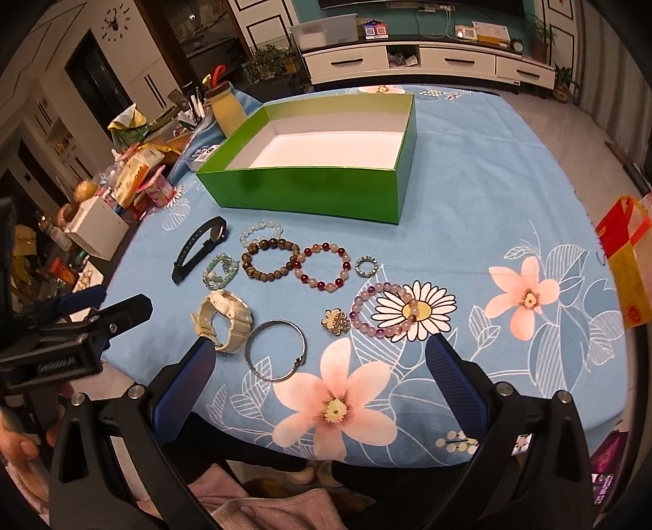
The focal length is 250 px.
Is the spot at x=421, y=110 less than 90 cm away from where the picture was taken? (yes/no) Answer: yes
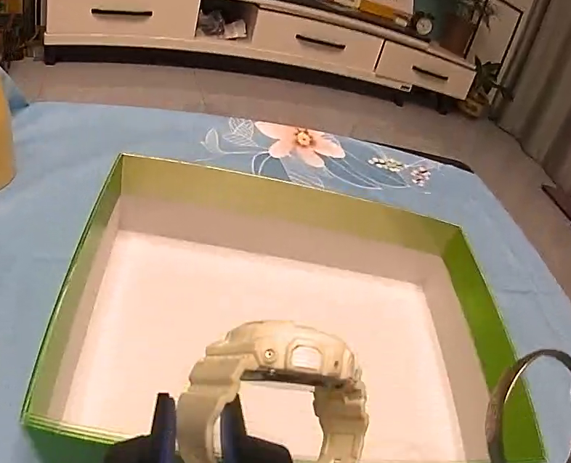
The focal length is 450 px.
Is the spot at x=561, y=187 less than 300 cm away from where the picture was taken? (yes/no) Answer: yes
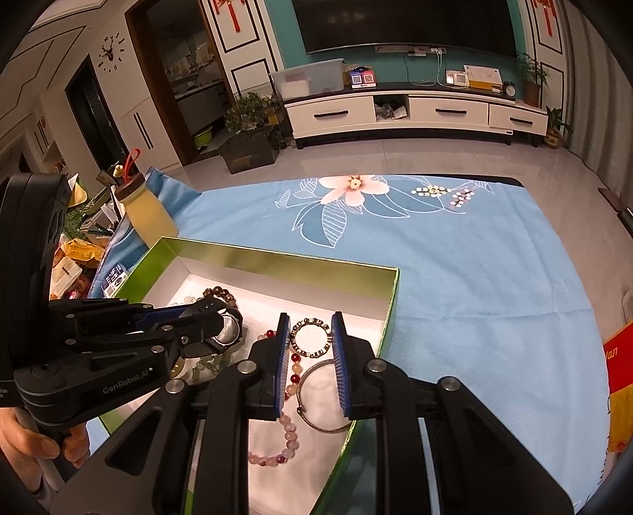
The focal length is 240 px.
Is the spot at x=332, y=252 less than 42 cm away from where the picture was taken? (yes/no) Answer: yes
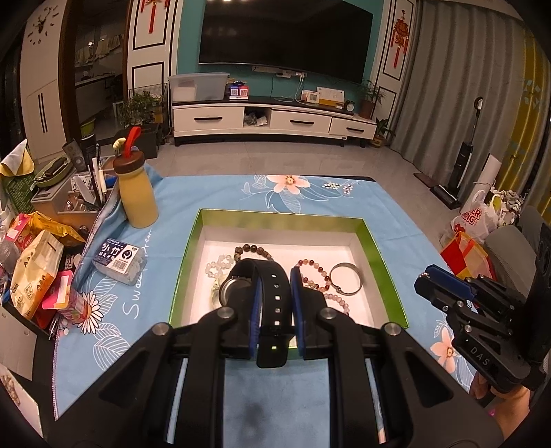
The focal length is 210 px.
Is the spot at x=149, y=207 less than 15 cm away from where the picture was taken? (yes/no) Answer: no
